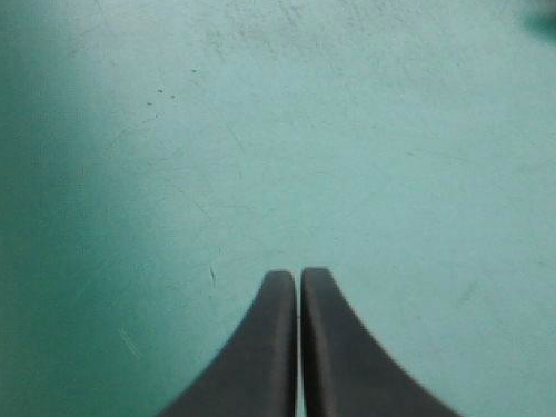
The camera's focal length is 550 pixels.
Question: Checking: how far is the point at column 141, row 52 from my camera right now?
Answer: 0.413m

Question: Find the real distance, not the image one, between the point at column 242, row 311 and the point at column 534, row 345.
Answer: 0.158m

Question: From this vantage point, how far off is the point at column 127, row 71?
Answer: 0.403m

